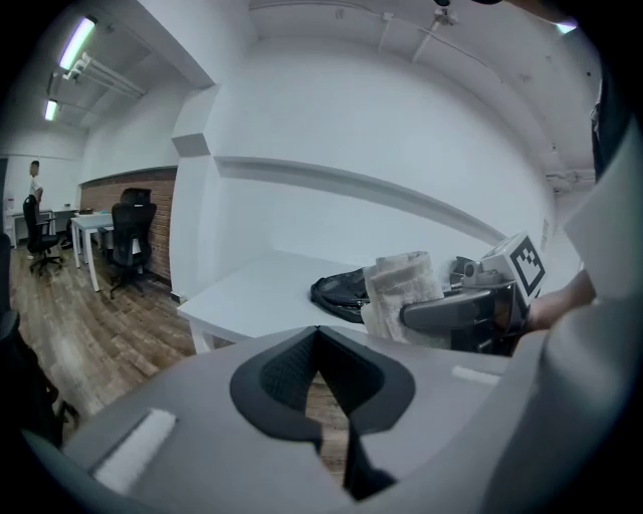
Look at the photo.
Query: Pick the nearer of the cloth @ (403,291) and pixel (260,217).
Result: The cloth @ (403,291) is closest.
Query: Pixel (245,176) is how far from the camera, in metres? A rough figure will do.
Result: 1.19 metres from the camera.
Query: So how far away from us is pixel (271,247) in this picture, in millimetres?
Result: Its depth is about 1316 millimetres.
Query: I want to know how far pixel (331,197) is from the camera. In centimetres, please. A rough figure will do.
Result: Close to 123 centimetres.
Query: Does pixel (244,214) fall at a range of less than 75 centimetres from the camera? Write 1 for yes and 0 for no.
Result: 0
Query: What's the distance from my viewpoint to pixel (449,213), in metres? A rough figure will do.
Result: 1.23 metres from the camera.
